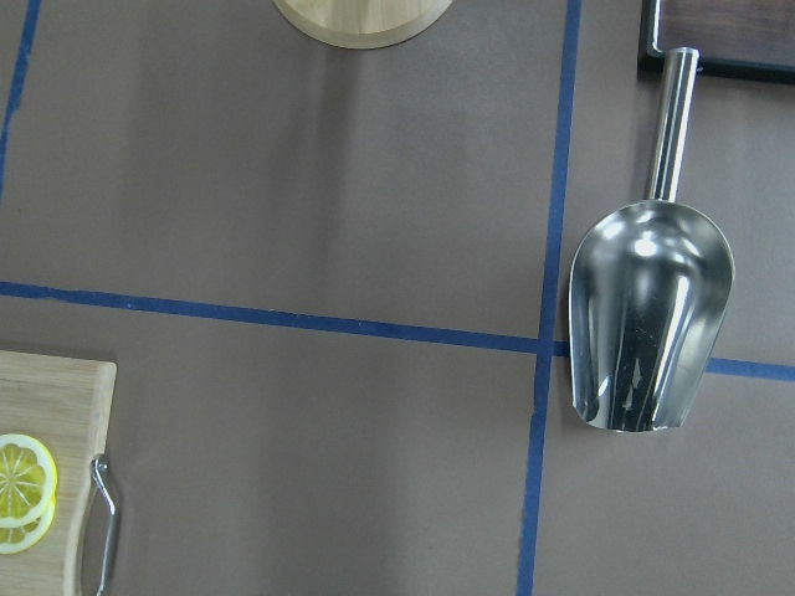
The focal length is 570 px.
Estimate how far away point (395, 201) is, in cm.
40.3
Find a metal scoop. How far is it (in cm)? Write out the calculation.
Location: (652, 270)
Opposite edges: (595, 224), (731, 261)
Apparent size = sqrt((731 - 595)^2 + (261 - 224)^2) = 141 px
Actual size ≈ 8.4 cm
Distance = focal length * actual size / apparent size = 570 * 8.4 / 141 = 34.0 cm
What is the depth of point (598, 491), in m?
0.377
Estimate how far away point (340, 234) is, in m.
0.402
